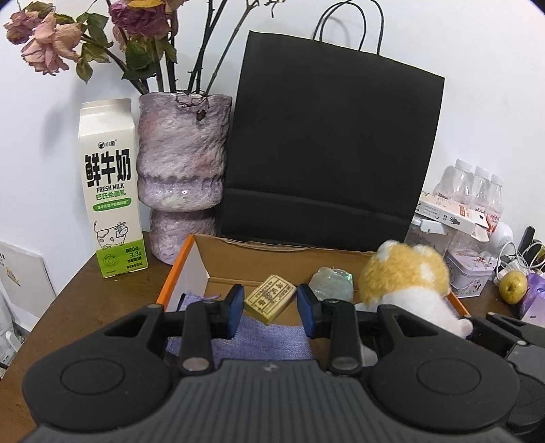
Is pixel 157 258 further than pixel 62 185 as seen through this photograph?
No

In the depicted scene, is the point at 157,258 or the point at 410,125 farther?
the point at 157,258

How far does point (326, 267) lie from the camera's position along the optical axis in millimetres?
304

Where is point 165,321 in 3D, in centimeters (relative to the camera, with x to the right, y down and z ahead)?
(-4.2, 3.7, 9.0)

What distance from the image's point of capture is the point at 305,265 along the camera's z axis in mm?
328

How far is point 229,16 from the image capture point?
0.289 metres

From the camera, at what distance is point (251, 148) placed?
0.286 meters

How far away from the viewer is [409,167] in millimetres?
276

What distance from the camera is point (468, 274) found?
332 millimetres

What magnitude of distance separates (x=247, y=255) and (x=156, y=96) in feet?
0.728

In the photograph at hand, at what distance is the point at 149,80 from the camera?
27.9 cm

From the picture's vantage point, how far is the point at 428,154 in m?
0.264

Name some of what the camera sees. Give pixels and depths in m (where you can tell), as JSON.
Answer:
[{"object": "black paper bag", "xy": [326, 146], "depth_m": 0.281}, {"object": "purple cloth", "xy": [266, 340], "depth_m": 0.239}, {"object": "green fruit", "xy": [513, 286]}, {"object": "milk carton", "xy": [111, 190], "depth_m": 0.259}, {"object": "small tan printed box", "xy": [270, 299], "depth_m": 0.152}]

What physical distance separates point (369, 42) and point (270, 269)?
0.386m

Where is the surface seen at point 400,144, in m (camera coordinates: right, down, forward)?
(0.156, -0.100, 0.267)

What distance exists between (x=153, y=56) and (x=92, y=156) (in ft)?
0.438

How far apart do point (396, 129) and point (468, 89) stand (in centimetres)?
27.3

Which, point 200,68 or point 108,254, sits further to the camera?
point 108,254
